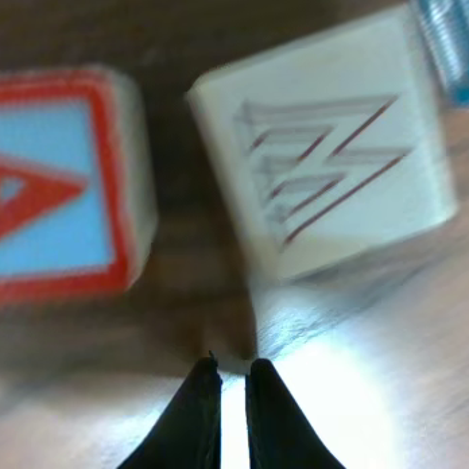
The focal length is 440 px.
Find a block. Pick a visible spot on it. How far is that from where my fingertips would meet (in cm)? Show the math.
Where the fingertips would meet: at (229, 381), depth ≈ 9.5 cm
Block: at (16, 157), depth ≈ 5.7 cm
Ahead = object depth − fingertip depth = 5.7 − 9.5 = -3.8 cm
Right of the fingertips ≈ -2.7 cm
Down from the fingertips ≈ -4.3 cm
Total distance = √(ahead² + right² + down²) = √((-3.8)² + (-2.7)² + (-4.3)²) = 6.3 cm
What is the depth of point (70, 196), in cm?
5.9
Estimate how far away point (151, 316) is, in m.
0.096
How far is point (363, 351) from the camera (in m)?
0.103
